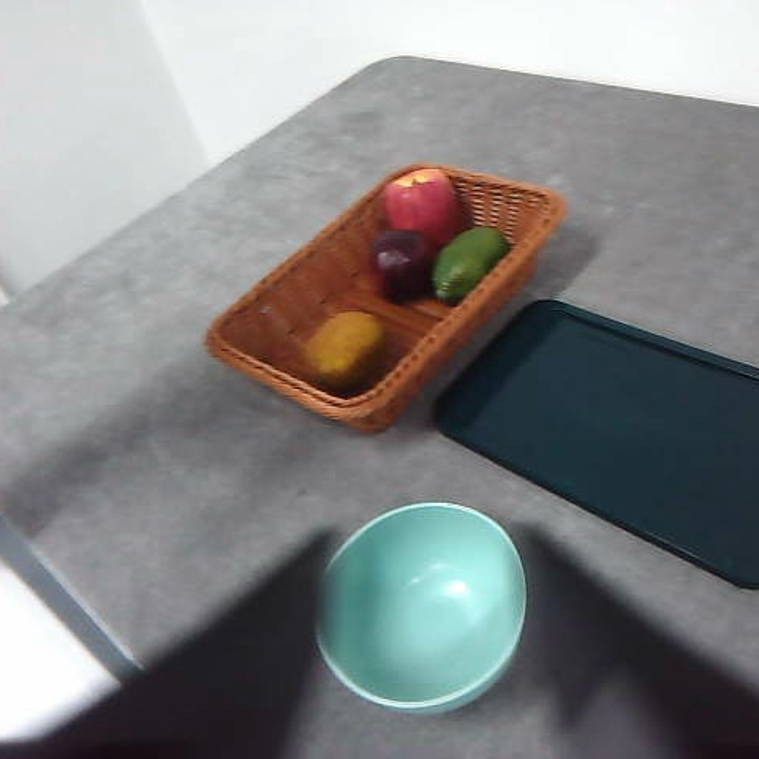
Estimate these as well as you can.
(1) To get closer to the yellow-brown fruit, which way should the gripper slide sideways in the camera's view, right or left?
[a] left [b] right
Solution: [a] left
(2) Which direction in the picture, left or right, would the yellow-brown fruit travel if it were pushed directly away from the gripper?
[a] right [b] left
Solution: [b] left
